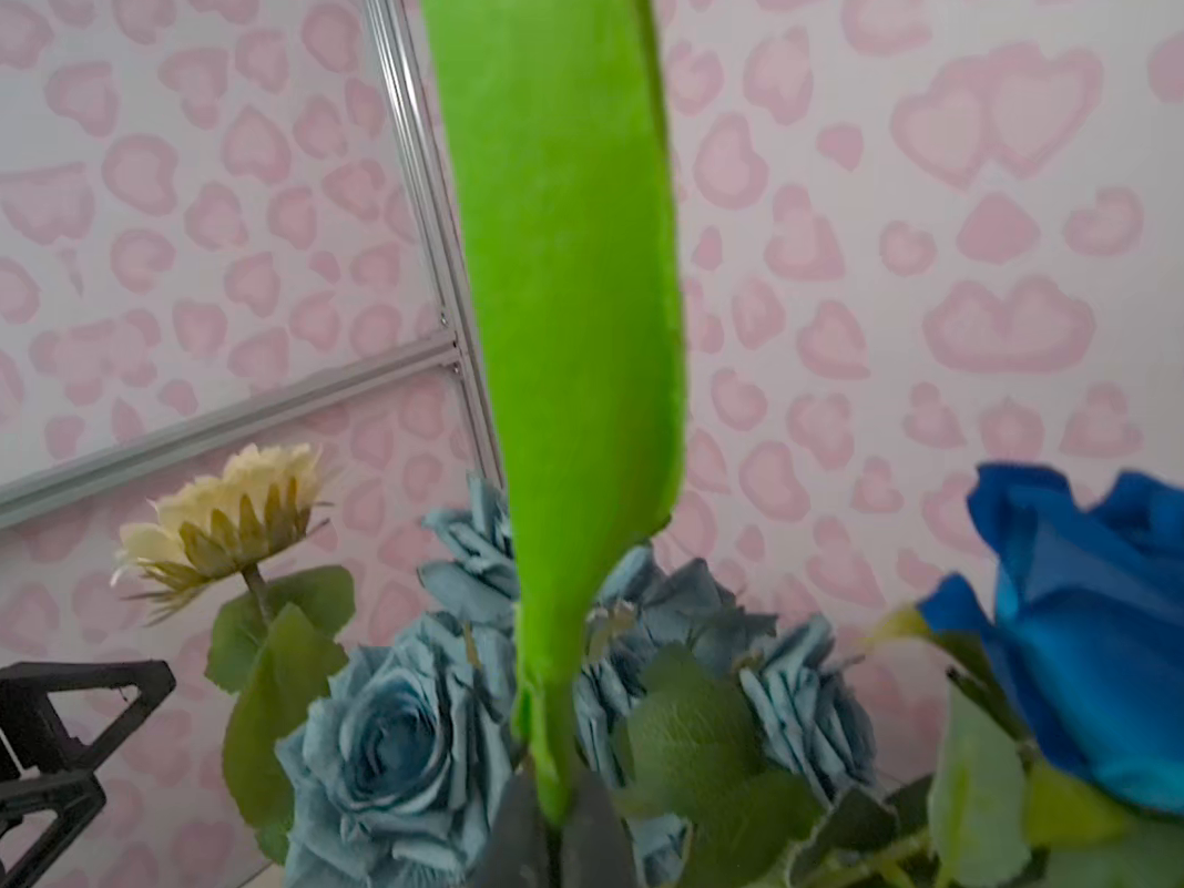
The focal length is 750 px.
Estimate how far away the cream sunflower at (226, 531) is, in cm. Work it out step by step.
Real span ≈ 4.3 cm
Endpoints: (195, 479), (250, 570)
Span in pixels = sqrt((250 - 195)^2 + (570 - 479)^2) = 106 px
Depth = focal length * real span / span in pixels = 750 * 4.3 / 106 = 30.4 cm
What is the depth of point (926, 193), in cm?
51.6
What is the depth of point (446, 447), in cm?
94.6
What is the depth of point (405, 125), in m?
0.87
